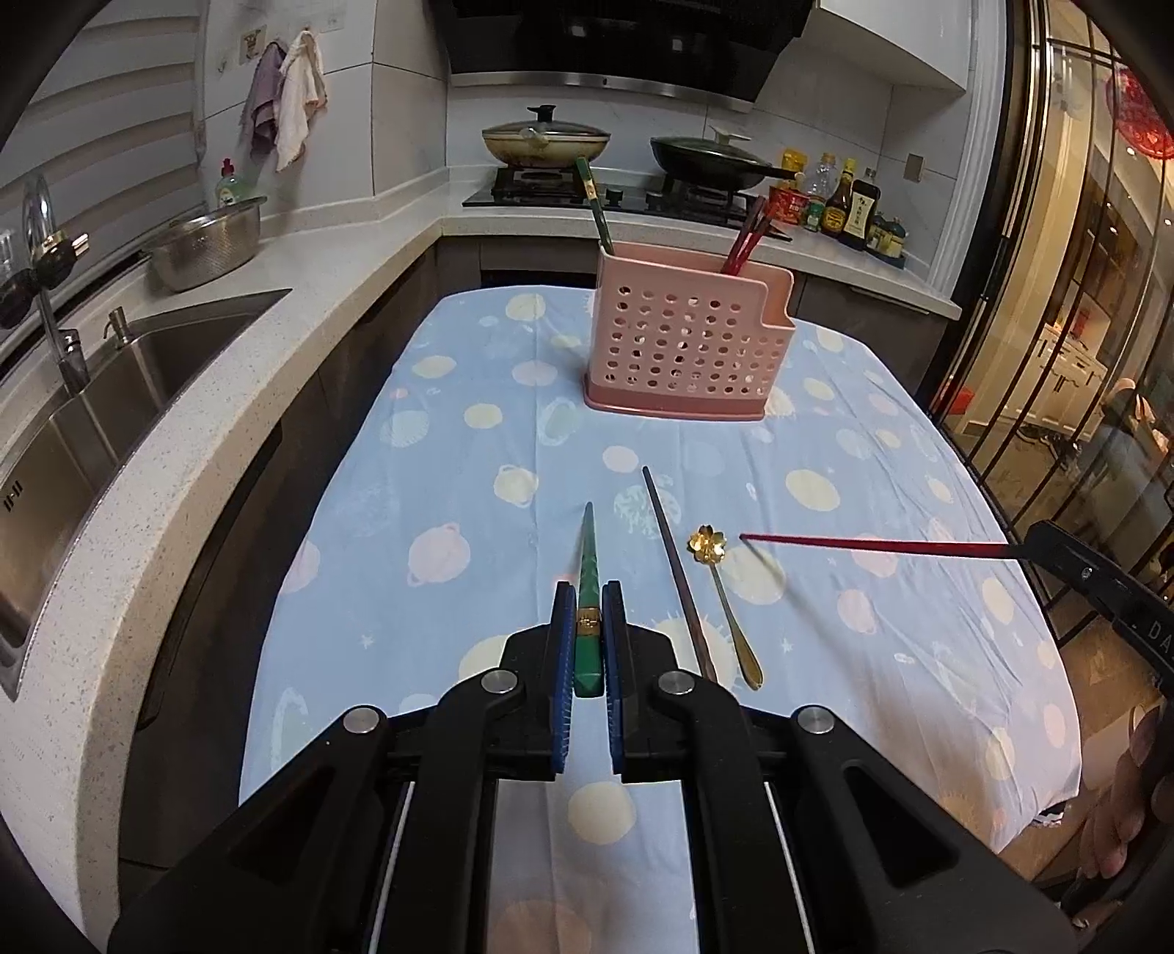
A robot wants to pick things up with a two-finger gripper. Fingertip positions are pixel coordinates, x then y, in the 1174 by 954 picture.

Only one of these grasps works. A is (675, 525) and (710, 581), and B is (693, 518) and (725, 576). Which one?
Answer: B

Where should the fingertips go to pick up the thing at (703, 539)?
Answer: [[677, 531], [736, 560]]

